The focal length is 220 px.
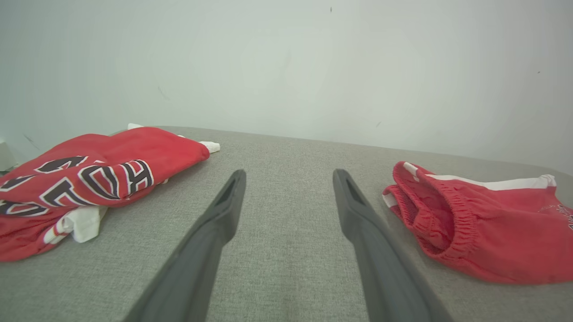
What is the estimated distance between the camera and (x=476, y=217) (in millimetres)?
186

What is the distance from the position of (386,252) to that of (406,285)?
0.010m

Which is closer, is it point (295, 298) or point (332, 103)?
point (295, 298)

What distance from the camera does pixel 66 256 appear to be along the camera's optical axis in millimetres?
179

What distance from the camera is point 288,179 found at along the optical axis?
11.46 inches

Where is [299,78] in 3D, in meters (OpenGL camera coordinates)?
(0.036, 0.187, -0.534)

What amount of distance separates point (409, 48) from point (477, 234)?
46.7 centimetres

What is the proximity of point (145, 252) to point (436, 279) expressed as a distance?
0.260 meters

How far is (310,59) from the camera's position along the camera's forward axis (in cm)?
51.3

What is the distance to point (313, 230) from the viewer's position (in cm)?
22.1

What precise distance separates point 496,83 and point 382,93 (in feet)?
0.976

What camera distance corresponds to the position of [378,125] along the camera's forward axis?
0.588 m

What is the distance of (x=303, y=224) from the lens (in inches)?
8.94

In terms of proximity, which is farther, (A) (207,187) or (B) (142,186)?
(A) (207,187)

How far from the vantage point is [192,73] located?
0.531m

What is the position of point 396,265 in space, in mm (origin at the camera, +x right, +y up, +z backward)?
(32, -32, -61)

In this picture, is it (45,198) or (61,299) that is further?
(45,198)

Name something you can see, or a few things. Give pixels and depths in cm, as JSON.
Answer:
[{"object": "jersey", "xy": [89, 179], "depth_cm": 18.8}, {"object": "garment", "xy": [492, 232], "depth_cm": 18.1}]
